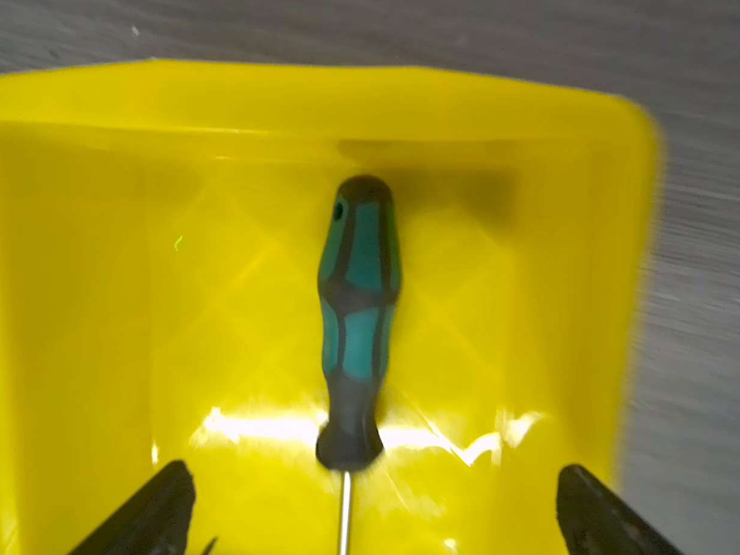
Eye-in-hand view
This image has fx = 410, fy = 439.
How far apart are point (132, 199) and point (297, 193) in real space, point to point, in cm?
6.1 cm.
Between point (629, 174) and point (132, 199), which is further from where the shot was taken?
Point (132, 199).
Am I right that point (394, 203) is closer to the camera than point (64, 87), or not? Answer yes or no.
No.
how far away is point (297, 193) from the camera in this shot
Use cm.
16.3 cm.
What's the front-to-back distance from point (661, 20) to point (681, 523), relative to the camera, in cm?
3.9 cm.
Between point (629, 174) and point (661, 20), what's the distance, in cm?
9.9 cm.
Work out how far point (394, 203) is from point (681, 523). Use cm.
18.8 cm.
